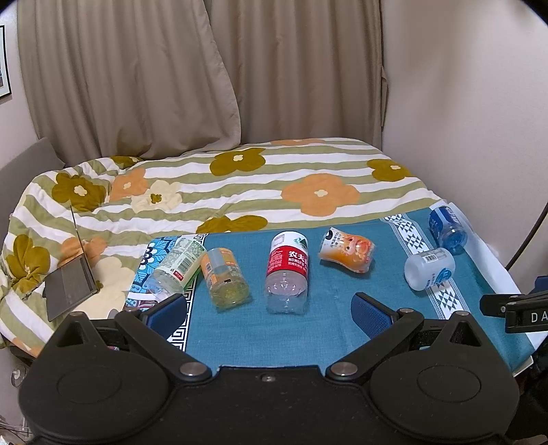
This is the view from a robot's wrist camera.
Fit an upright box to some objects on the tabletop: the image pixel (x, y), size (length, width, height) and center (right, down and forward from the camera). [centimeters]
- clear bottle with blue label: [423, 270]; [8.5, 4.8, 6.0]; [25.6, 8.1, 35.6] cm
- clear bottle with red label: [286, 288]; [11.3, 5.8, 6.0]; [2.3, 7.7, 38.4] cm
- bottle with orange label: [227, 288]; [7.4, 5.5, 5.8]; [-7.6, 8.9, 37.9] cm
- bottle with green label: [173, 274]; [11.6, 7.7, 6.2]; [-16.1, 8.5, 39.1] cm
- orange snack package: [354, 252]; [8.2, 4.1, 5.7]; [11.8, 5.6, 40.4] cm

